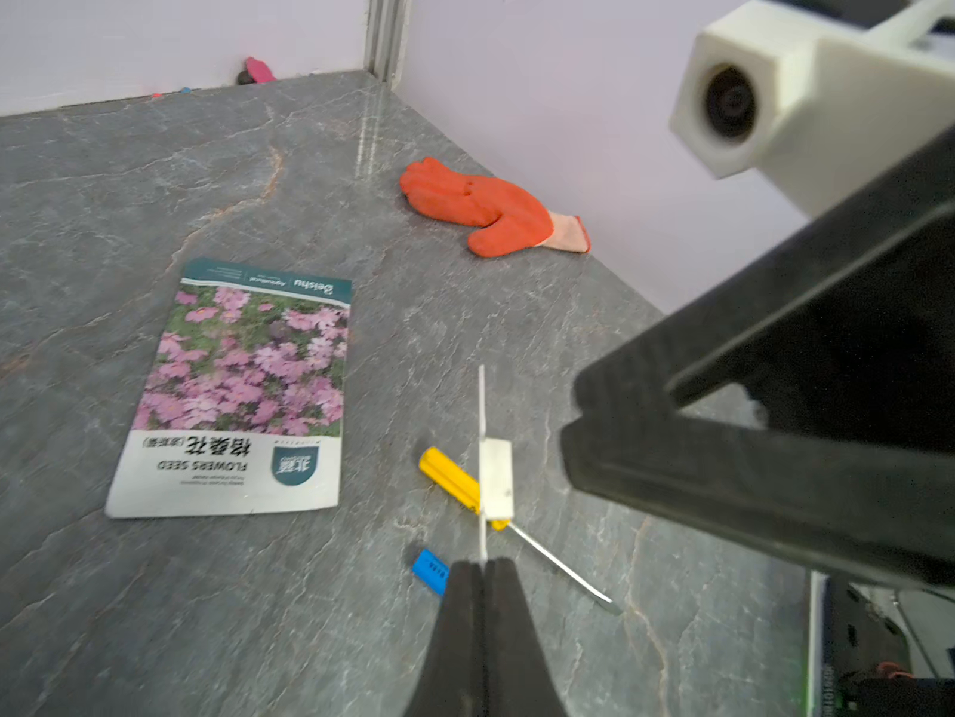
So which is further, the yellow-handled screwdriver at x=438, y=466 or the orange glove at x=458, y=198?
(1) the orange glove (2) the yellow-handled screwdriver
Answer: 1
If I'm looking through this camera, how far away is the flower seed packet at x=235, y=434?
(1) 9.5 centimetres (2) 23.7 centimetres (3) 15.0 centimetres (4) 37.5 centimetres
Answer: 2
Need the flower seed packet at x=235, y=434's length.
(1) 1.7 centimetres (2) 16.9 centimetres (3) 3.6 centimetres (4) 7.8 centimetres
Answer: 2
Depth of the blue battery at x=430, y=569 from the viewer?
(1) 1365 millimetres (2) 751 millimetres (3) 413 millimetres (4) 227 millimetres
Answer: 4
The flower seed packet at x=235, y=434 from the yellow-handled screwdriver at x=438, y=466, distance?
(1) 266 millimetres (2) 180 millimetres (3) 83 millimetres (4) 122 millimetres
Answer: 4
